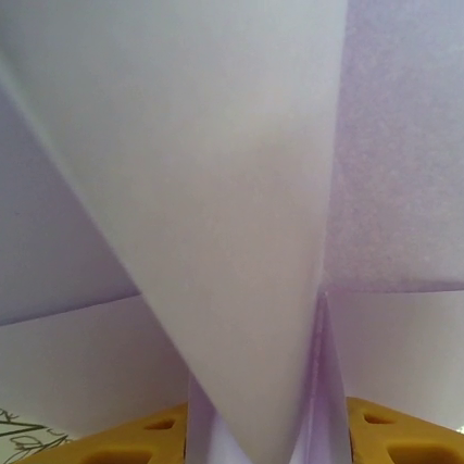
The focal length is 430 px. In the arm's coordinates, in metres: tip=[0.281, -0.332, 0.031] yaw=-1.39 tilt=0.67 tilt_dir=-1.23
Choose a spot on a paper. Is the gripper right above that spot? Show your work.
Paper: pixel (87, 370)
Where the gripper would land: (251, 404)
Gap right in the picture ~ -0.031 m
Gap up in the picture ~ 0.015 m
Picture right, in the arm's axes = (cos(yaw), sin(yaw)) = (cos(-1.39), sin(-1.39)) = (0.180, -0.984)
Picture up, in the arm's axes = (-sin(yaw), cos(yaw)) = (0.984, 0.180)
Move = gap right * picture right + gap up * picture up = -0.031 * (0.180, -0.984) + 0.015 * (0.984, 0.180) = (0.009, 0.033) m
Goal = tip + move = (0.281, -0.332) + (0.009, 0.033) = (0.290, -0.299) m
Length of the move = sqrt(0.009**2 + 0.033**2) = 0.034 m
Lined up (within 0.02 m)? 0.034 >= 0.02, so no
